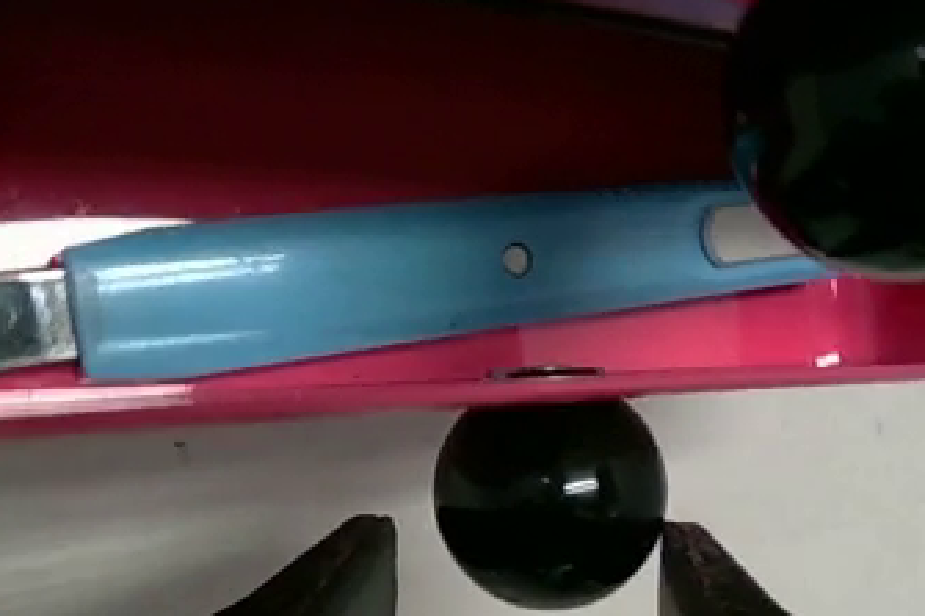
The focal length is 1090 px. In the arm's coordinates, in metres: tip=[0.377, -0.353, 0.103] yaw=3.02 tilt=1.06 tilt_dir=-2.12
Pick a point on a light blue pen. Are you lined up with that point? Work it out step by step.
Light blue pen: at (390, 274)
Where the gripper would land if lowered vertically: (522, 543)
Offset right in the image ≈ -0.017 m
Offset up in the image ≈ 0.037 m
Image right, in the arm's axes = (cos(yaw), sin(yaw)) = (cos(3.02), sin(3.02)) = (-0.993, 0.121)
Image up, in the arm's axes = (-sin(yaw), cos(yaw)) = (-0.121, -0.993)
Move = offset right × image right + offset up × image up = -0.017 × (-0.993, 0.121) + 0.037 × (-0.121, -0.993) = (0.012, -0.039) m
Goal = tip + move = (0.377, -0.353) + (0.012, -0.039) = (0.389, -0.392) m
Length of the move = √(0.012² + (-0.039)²) = 0.041 m
Lined up (within 0.02 m)? 0.041 ≥ 0.02, so no
